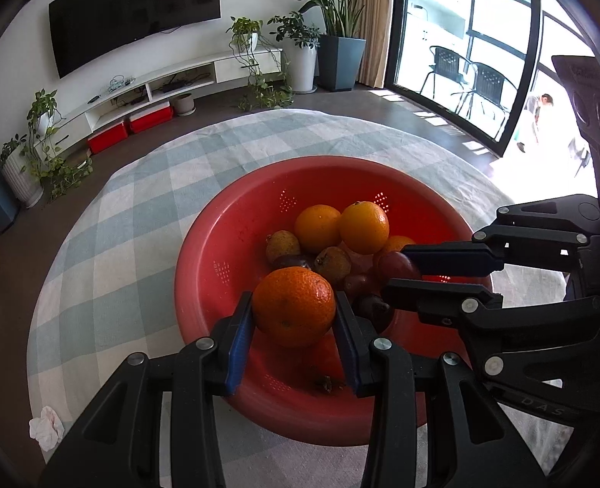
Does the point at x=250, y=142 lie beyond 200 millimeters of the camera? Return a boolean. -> True
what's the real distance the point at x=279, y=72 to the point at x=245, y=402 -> 2103 millimeters.
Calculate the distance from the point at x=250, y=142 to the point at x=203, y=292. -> 255 millimeters.
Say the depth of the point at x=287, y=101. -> 1580 millimeters.
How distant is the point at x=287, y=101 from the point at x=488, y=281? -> 1852 millimeters.
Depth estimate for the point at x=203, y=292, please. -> 120 millimeters.
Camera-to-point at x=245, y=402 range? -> 79 millimeters.
